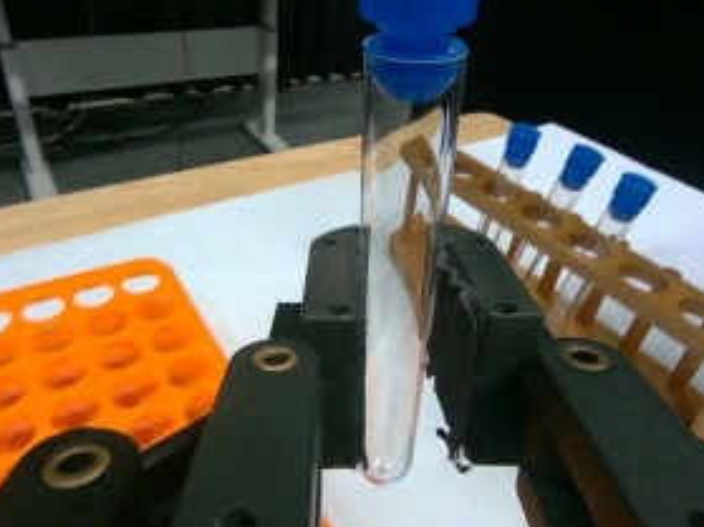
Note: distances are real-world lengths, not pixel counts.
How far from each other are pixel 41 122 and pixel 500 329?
2.18 m

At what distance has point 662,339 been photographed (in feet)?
1.16

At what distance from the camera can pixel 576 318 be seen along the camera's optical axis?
33.9cm

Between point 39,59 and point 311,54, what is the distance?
125.1 centimetres

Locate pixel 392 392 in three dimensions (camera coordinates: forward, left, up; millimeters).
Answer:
(92, -7, -22)

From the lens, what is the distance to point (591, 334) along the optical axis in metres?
0.33

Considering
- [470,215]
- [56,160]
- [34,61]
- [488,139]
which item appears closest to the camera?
[470,215]

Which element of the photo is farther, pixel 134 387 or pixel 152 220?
pixel 152 220

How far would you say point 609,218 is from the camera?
0.857ft

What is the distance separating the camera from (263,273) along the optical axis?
367mm

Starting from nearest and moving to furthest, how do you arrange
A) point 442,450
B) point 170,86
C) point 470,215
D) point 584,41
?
point 442,450, point 470,215, point 584,41, point 170,86

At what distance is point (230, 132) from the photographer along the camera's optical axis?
202.1 cm

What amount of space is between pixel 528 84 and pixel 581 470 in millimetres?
1467

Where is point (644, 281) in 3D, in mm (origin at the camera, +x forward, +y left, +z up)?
(269, -143, -9)

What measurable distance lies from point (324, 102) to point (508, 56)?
1.10 meters

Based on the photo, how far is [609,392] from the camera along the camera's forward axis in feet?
0.22

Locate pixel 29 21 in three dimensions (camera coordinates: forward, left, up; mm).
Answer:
(1651, 994, 746)

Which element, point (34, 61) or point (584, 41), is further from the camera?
point (34, 61)

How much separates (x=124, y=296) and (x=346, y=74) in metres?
2.54

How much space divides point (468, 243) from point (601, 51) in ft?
4.25

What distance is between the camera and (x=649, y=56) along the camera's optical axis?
1099 millimetres

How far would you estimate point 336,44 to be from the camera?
2.50 metres

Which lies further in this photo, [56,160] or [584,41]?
[56,160]
